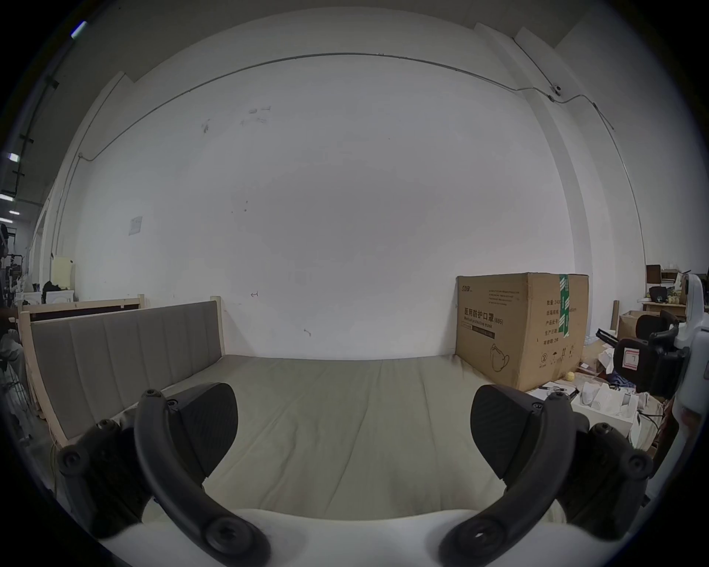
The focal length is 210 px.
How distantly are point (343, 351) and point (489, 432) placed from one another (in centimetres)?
121.0

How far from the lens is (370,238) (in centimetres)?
122.2

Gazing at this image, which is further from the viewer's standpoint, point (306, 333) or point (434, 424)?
point (306, 333)

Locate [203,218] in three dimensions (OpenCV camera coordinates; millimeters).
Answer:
(-1067, -466, 1185)

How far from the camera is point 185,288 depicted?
1178 millimetres

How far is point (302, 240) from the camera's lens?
121.1 cm

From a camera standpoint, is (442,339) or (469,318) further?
(442,339)

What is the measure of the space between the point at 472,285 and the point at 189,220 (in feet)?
6.336

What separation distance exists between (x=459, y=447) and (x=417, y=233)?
3.666 ft

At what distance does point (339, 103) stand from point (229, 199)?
1.092 meters

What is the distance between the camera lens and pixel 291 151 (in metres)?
1.207

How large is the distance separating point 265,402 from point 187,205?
1492 mm

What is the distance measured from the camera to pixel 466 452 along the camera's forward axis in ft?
1.264

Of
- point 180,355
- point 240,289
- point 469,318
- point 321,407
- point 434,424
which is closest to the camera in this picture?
point 434,424

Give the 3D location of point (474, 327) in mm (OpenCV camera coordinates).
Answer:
(655, 237, 1013)

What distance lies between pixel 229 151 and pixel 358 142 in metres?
0.975

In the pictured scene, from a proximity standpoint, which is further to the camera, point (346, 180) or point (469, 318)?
point (346, 180)

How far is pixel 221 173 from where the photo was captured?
1.189m

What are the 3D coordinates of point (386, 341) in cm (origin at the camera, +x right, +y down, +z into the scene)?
(19.0, 34.5, 122.3)

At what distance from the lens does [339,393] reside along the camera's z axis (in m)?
0.781

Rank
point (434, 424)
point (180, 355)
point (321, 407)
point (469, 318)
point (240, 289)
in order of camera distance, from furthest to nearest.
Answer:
point (240, 289) → point (469, 318) → point (180, 355) → point (321, 407) → point (434, 424)

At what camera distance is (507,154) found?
1.247m

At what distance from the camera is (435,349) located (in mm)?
1231
